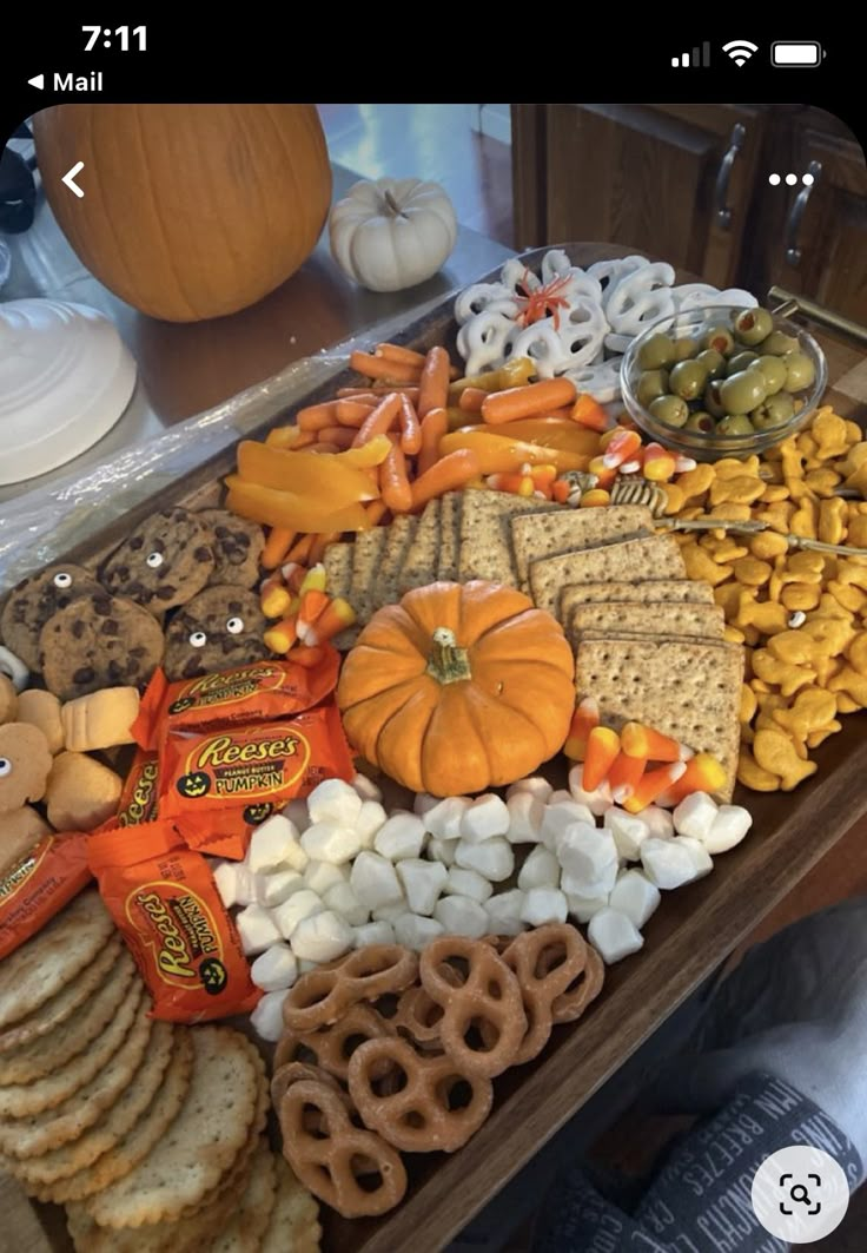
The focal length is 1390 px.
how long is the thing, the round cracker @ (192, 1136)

7.6 centimetres

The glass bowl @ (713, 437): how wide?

9.6 centimetres

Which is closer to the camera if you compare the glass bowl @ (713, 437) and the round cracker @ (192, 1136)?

the round cracker

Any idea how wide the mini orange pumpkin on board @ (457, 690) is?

9.5 centimetres

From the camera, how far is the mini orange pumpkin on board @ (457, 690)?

56.6 centimetres

